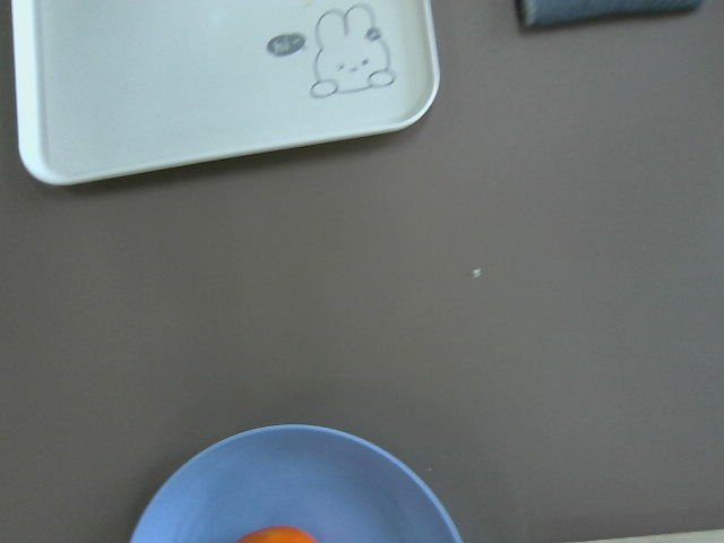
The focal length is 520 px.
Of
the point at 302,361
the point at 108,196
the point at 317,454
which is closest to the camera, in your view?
the point at 317,454

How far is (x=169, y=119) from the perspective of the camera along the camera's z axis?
0.419 m

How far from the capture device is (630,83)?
1.276ft

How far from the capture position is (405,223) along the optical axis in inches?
15.59

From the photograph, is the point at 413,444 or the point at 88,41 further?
the point at 88,41

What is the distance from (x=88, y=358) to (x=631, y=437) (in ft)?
1.337

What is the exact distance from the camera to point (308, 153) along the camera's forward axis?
1.338ft

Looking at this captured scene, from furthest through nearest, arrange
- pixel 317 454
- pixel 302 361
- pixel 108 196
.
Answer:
1. pixel 108 196
2. pixel 302 361
3. pixel 317 454

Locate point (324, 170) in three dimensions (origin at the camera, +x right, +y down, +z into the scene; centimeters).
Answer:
(-3.0, -7.7, 40.5)

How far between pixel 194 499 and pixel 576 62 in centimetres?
42.5

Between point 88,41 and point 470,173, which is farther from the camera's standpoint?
point 88,41

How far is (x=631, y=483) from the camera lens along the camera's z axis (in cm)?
36.2

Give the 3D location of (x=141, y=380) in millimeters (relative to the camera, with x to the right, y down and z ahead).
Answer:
(-171, 86, 403)

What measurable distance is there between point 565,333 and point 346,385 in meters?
0.163

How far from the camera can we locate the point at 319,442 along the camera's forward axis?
0.362 metres

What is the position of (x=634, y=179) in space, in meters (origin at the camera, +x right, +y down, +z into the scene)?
(0.198, -0.066, 0.383)

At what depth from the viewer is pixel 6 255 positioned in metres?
0.424

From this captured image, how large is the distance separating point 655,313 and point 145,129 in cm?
41.2

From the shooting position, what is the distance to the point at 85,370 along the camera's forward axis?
408 mm

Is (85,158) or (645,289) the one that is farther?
(85,158)

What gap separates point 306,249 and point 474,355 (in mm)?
149

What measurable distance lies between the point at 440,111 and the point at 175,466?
0.336m

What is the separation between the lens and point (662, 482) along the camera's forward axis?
14.18 inches
